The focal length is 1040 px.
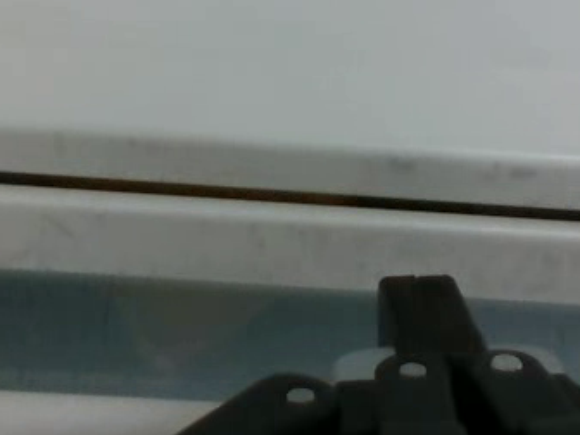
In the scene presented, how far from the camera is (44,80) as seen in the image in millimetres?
200

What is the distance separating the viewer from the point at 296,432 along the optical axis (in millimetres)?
134

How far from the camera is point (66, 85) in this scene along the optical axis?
19.9cm

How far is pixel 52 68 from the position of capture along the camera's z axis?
0.202m

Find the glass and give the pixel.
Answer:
(42, 327)

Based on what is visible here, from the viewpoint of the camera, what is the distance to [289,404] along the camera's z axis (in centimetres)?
14.0

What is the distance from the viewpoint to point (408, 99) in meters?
0.205

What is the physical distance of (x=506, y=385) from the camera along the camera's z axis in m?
0.145

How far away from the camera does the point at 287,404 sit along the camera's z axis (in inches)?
5.50
